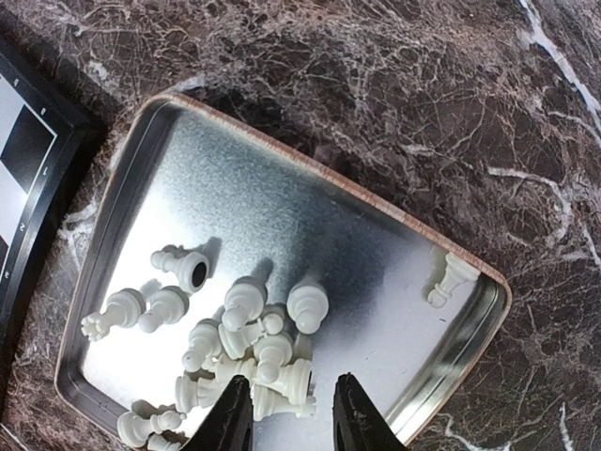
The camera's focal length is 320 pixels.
How far to the side of the end effector does the metal tray at [199, 178] lie?
left by 37 millimetres

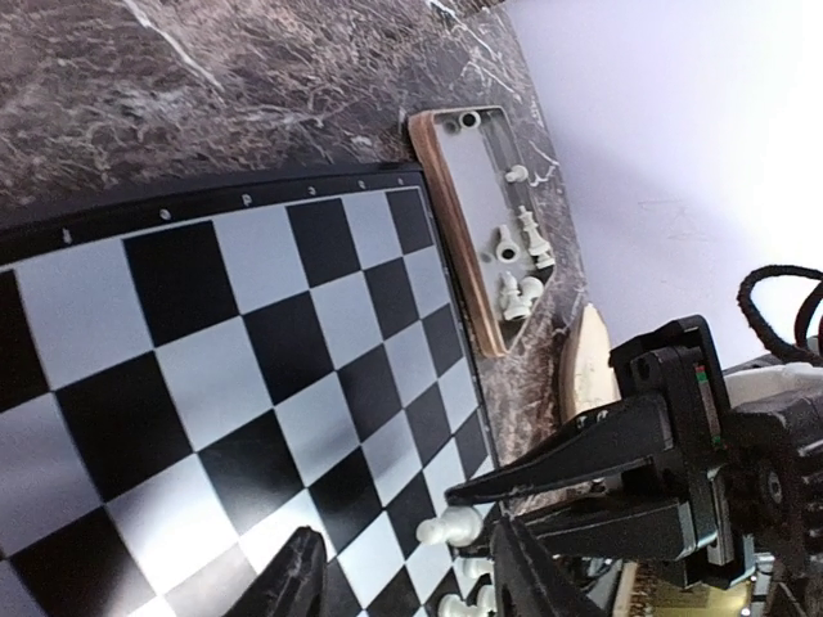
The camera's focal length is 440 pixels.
How far to the side of the end effector does the board at [235, 369] lie?
left by 53 millimetres

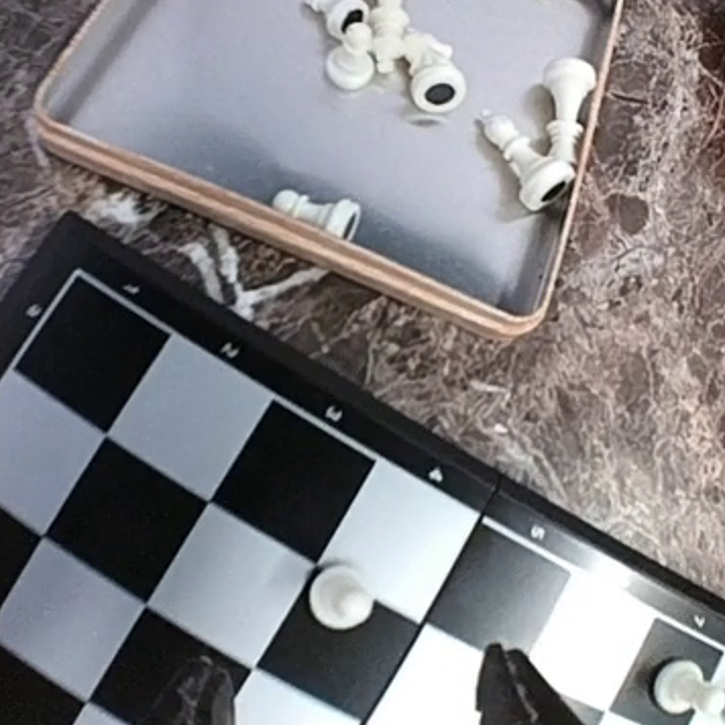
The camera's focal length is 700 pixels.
How far to the side of the end effector does the board at [125, 495] lie?
left by 57 millimetres

